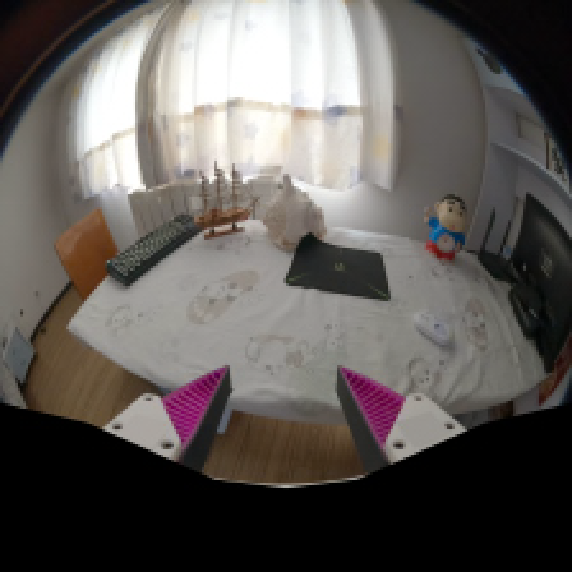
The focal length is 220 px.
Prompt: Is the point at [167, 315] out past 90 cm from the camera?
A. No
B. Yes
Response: A

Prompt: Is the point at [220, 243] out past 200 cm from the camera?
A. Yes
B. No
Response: B

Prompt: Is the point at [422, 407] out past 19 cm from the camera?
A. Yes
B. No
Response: B

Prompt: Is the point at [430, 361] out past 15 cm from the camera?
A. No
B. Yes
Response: B

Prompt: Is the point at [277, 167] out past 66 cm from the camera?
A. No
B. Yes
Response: B

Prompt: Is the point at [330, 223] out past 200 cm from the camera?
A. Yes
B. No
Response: B

